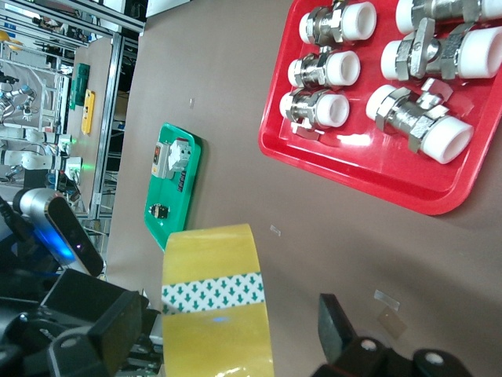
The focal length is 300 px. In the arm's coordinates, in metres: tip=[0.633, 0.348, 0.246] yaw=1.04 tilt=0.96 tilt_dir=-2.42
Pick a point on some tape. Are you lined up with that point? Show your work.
Tape: pixel (215, 309)
Where the gripper would land if lowered straight down: (232, 300)
Gap right in the picture: about -0.004 m
Gap up in the picture: about -0.005 m
Picture right, in the arm's axes = (cos(yaw), sin(yaw)) = (cos(1.04), sin(1.04)) = (0.506, 0.862)
Picture up, in the arm's axes = (-sin(yaw), cos(yaw)) = (-0.862, 0.506)
Move = gap right * picture right + gap up * picture up = -0.004 * (0.506, 0.862) + (-0.005) * (-0.862, 0.506) = (0.002, -0.006) m
Goal = tip + move = (0.633, 0.348) + (0.002, -0.006) = (0.635, 0.342) m
Length of the move = sqrt(0.002^2 + (-0.006)^2) = 0.006 m
Lined up (within 0.02 m)? 0.006 < 0.02, so yes
